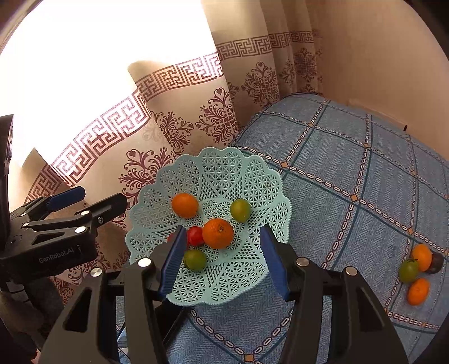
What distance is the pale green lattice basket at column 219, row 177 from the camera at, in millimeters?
Estimated at 271 mm.
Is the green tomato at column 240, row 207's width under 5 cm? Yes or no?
Yes.
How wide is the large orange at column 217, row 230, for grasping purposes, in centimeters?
3.8 cm or so.
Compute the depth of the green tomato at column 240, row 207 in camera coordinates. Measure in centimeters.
22.2 cm, roughly.
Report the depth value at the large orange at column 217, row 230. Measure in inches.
7.9 in, roughly.
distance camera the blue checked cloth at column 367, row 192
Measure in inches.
The camera is 7.7 in from the blue checked cloth at column 367, row 192.
